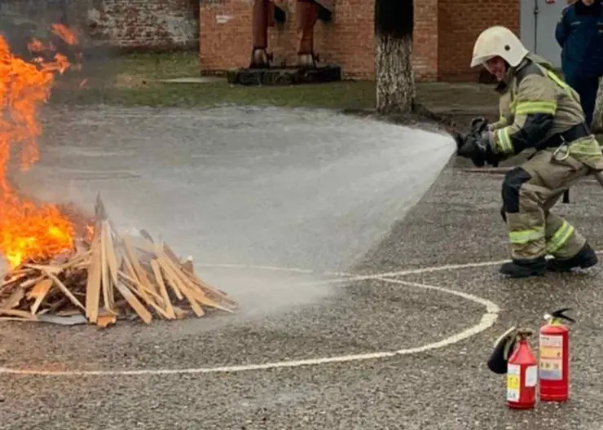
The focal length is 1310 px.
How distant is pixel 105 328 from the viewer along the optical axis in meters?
7.20

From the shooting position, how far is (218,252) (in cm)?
956

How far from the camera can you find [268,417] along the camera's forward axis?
218 inches

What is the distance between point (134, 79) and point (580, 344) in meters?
19.0

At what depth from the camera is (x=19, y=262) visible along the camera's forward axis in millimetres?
7918

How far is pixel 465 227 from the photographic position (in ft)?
34.7

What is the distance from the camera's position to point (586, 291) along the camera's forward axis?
809cm

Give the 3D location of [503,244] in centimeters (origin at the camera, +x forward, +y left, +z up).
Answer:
(977, -151, -22)

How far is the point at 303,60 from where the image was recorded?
24.9 meters

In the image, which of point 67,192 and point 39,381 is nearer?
point 39,381

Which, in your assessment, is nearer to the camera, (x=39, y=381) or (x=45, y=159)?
(x=39, y=381)

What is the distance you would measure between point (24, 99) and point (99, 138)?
7.67 metres

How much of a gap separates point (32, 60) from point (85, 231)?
1.11 metres

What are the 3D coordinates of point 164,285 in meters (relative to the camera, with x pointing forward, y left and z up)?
(7.65, 0.80, -0.41)

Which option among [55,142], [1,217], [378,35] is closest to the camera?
[1,217]

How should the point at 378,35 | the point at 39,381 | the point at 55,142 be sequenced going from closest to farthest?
the point at 39,381 < the point at 55,142 < the point at 378,35

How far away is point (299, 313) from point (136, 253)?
3.61 ft

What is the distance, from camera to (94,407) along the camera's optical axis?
225 inches

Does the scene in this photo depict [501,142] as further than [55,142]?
No

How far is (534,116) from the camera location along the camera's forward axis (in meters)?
8.26

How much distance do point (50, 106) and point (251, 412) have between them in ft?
11.8

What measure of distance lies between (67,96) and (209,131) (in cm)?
891

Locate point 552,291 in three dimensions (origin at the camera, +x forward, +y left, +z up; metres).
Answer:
(8.10, -1.55, -0.48)
